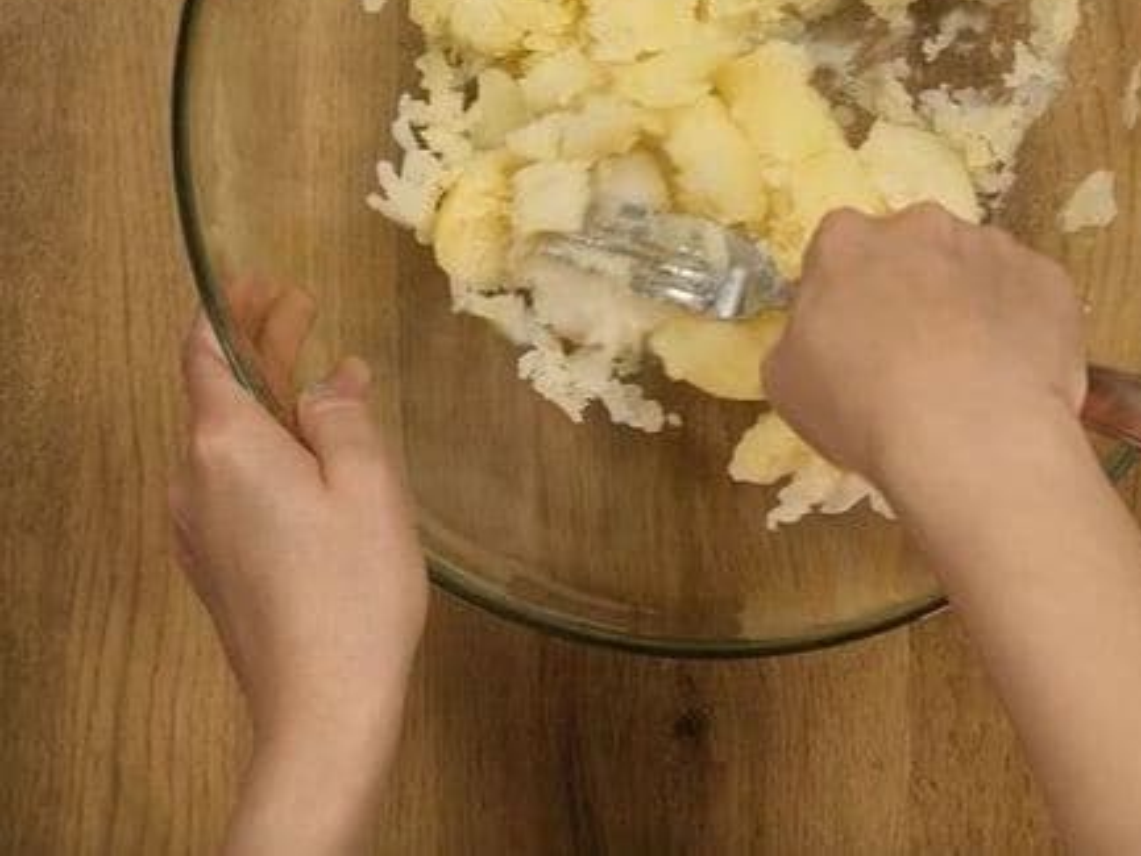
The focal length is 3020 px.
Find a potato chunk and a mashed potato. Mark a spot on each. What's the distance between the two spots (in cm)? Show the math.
Potato chunk: at (718, 351), depth ≈ 79.7 cm
Mashed potato: at (718, 61), depth ≈ 79.8 cm
Difference in the image plane ≈ 7.7 cm
Depth difference = 79.8 - 79.7 = 0.1 cm
Straight-line distance = √(difference in the image plane² + depth difference²) = √(7.7² + 0.1²) = 7.7 cm
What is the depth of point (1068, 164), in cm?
81.9
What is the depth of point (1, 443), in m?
0.84
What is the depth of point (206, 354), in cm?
79.7
